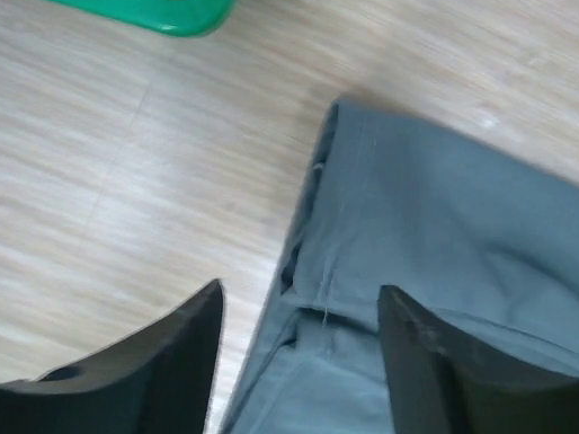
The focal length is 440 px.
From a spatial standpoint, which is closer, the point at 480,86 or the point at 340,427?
the point at 480,86

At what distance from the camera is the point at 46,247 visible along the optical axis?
9.62 inches

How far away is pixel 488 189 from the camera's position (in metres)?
0.219

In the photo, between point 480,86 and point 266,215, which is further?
point 266,215

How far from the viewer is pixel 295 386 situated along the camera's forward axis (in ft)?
0.861

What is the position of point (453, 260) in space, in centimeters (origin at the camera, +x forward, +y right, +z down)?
(23.1, 8.8, 2.4)

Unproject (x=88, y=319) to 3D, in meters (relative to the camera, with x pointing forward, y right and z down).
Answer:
(0.257, -0.115, 0.059)

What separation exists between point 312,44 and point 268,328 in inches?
5.91

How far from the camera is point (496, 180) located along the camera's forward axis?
0.217 m

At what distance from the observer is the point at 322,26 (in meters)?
0.202

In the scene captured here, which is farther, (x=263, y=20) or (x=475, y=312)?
(x=475, y=312)

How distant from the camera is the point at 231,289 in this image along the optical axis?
24.5cm

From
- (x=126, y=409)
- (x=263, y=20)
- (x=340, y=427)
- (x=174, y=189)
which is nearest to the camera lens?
(x=126, y=409)

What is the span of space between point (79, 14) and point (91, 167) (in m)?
0.070

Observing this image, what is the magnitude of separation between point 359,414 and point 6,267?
0.221 metres

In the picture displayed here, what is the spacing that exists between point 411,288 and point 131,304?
15.7 centimetres

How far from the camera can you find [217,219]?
0.233 m

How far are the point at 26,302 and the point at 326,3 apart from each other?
0.742 ft

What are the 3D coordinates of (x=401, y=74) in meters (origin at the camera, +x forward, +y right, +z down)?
(0.205, 0.052, -0.066)

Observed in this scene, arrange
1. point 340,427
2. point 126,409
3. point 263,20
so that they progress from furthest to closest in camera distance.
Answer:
point 340,427 > point 263,20 > point 126,409

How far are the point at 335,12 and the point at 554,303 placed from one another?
0.191 metres

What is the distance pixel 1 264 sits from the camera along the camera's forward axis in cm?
24.9

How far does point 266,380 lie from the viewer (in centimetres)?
26.2
